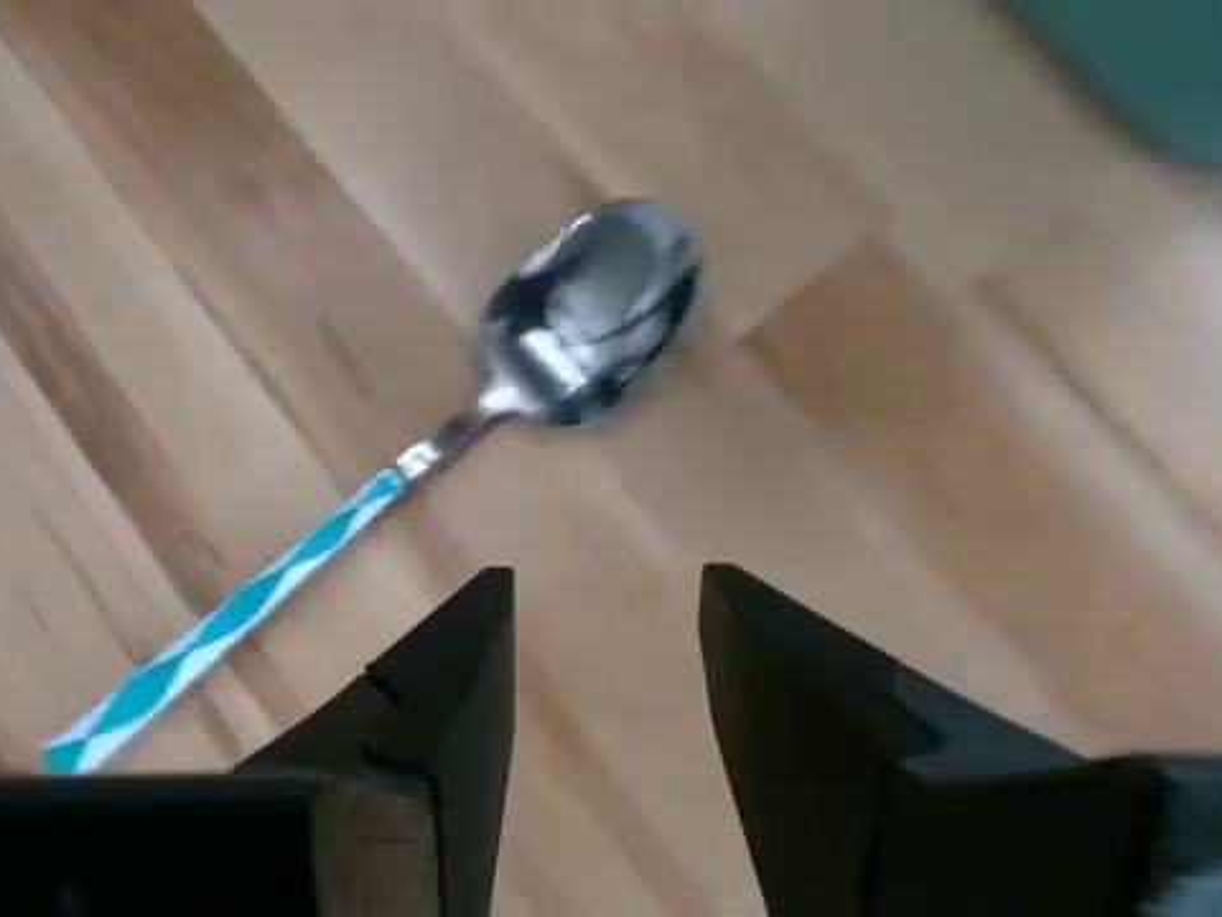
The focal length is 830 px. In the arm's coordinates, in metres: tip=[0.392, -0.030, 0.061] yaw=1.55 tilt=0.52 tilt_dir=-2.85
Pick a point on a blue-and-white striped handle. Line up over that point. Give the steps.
Blue-and-white striped handle: pixel (258, 597)
Going straight down, the gripper lands at: (642, 591)
Error right in the picture ~ -0.082 m
Error up in the picture ~ -0.002 m
Picture right, in the arm's axes = (cos(yaw), sin(yaw)) = (cos(1.55), sin(1.55)) = (0.021, 1.000)
Picture up, in the arm's axes = (-sin(yaw), cos(yaw)) = (-1.000, 0.021)
Move = error right * picture right + error up * picture up = -0.082 * (0.021, 1.000) + (-0.002) * (-1.000, 0.021) = (0.000, -0.082) m
New position = tip + move = (0.392, -0.030) + (0.000, -0.082) = (0.392, -0.112) m
Distance to move = sqrt(0.000**2 + (-0.082)**2) = 0.082 m
Lined up already (within 0.02 m)? 0.082 >= 0.02, so no
